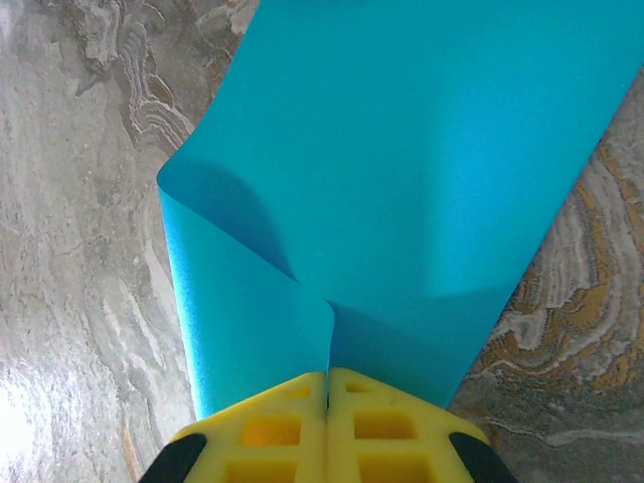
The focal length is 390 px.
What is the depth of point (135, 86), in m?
0.14
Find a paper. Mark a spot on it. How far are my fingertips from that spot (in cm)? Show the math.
Where the fingertips would meet: at (327, 390), depth ≈ 9.3 cm
Paper: at (403, 151), depth ≈ 9.3 cm
Ahead = object depth - fingertip depth = 9.3 - 9.3 = 0.0 cm
Right of the fingertips ≈ 1.8 cm
Down from the fingertips ≈ -5.7 cm
Distance = √(ahead² + right² + down²) = √(0.0² + 1.8² + (-5.7)²) = 6.0 cm
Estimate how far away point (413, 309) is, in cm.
8.9
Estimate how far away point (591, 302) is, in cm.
7.8
